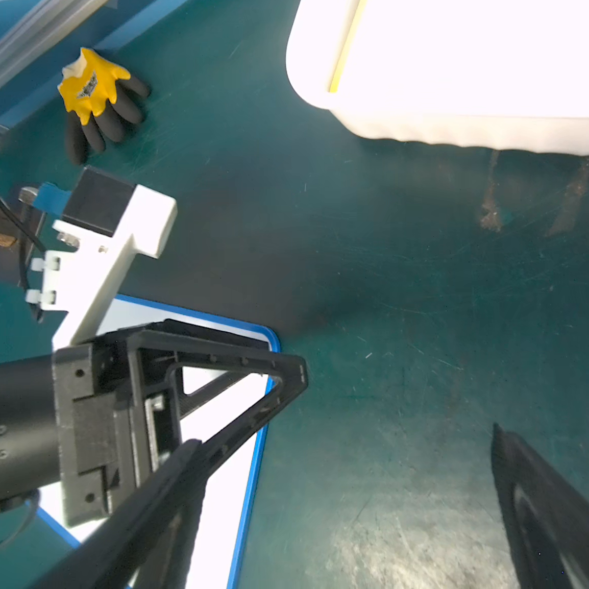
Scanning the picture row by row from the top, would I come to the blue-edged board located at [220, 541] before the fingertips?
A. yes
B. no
B
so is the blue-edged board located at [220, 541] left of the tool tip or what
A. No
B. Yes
B
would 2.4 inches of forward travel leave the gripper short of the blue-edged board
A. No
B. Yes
B
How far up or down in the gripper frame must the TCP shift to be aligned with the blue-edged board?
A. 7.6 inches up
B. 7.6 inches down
B
